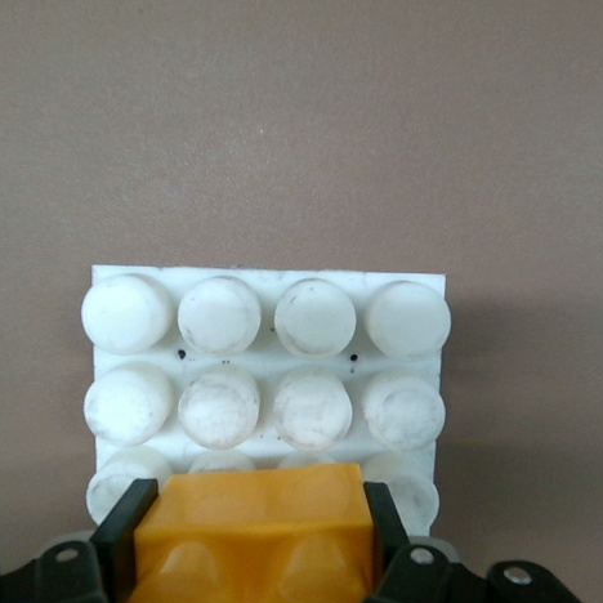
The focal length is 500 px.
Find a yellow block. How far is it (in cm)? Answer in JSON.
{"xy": [263, 544], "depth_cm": 12.3}
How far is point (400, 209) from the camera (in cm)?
18.6
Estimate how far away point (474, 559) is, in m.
0.20
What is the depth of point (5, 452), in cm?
19.3
